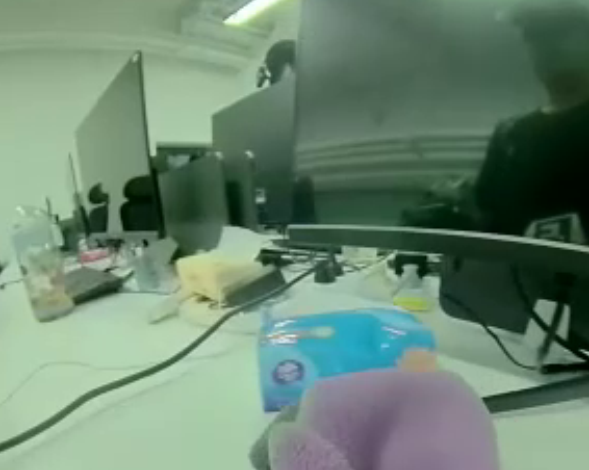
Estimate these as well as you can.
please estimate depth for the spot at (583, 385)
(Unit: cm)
16.1 centimetres.
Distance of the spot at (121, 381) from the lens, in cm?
23.8 centimetres.
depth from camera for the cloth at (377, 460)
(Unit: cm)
8.4 centimetres.
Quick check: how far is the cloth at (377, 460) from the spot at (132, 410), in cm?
22.8 centimetres.
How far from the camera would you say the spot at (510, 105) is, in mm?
183 millimetres.
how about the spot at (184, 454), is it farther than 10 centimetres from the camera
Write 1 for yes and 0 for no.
1
